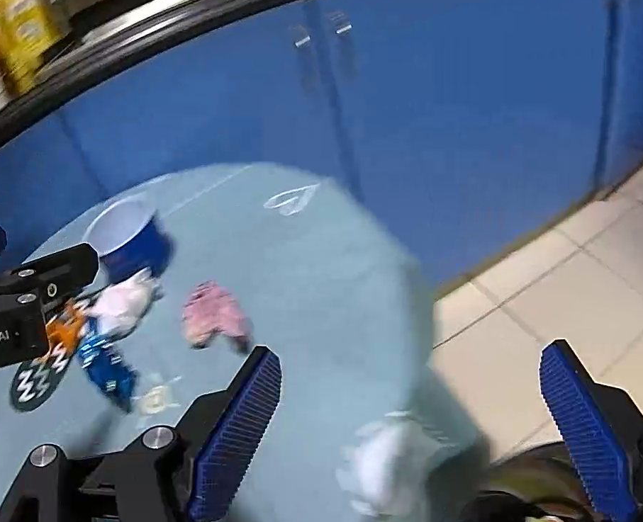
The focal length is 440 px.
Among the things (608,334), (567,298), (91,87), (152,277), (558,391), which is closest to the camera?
(558,391)

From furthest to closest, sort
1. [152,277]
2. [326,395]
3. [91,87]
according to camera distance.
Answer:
[91,87]
[152,277]
[326,395]

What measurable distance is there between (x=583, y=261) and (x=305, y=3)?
2.997 feet

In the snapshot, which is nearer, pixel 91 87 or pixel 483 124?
pixel 91 87

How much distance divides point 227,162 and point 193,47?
0.177 m

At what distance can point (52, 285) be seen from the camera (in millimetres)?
147

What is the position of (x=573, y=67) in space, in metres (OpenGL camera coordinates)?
(0.543, 0.433, -0.779)

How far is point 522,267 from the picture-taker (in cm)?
102.5

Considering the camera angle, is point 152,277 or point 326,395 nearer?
point 326,395

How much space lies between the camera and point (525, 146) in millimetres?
861

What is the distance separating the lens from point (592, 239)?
3.334 feet

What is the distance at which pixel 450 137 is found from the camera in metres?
0.762

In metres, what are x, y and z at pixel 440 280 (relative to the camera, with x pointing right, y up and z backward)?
(0.278, -0.048, -0.997)

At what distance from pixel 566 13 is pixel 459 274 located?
66.0 cm

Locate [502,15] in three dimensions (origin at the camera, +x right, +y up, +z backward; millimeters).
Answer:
(308, 444, -641)

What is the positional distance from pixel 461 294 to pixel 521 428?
376mm

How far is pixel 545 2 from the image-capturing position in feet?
2.134

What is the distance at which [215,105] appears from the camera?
0.565m

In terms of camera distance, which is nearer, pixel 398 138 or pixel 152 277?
pixel 152 277

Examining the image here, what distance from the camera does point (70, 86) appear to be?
464 mm

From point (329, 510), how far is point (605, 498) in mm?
183

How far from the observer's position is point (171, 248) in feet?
1.403

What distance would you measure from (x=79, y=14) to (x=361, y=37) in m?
0.725
